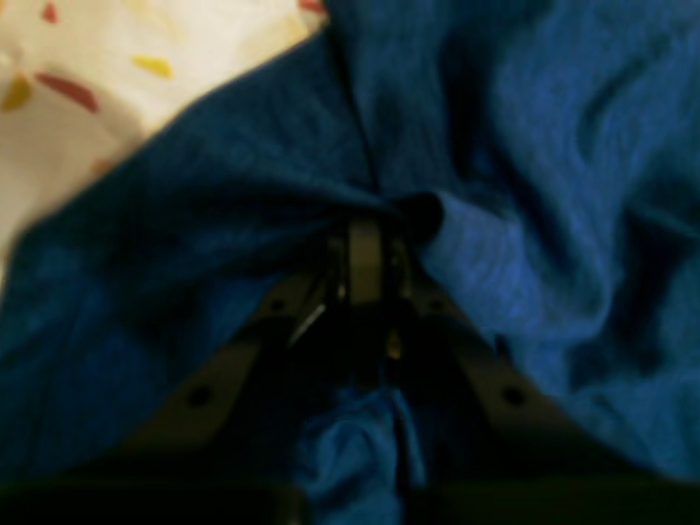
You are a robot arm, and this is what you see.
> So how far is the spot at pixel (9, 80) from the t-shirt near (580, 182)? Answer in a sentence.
The Euclidean distance from the spot at pixel (9, 80) to the t-shirt near (580, 182) measures 0.150 meters.
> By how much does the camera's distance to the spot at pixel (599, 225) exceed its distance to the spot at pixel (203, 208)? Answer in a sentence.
The difference in camera distance, the spot at pixel (599, 225) minus the spot at pixel (203, 208), is 0.021 meters.
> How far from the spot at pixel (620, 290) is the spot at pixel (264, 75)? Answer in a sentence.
Measured point to point, the spot at pixel (264, 75) and the spot at pixel (620, 290) are 0.130 meters apart.
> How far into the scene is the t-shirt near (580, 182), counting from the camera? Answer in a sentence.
In this image, the depth of the t-shirt near (580, 182) is roughly 0.115 meters.
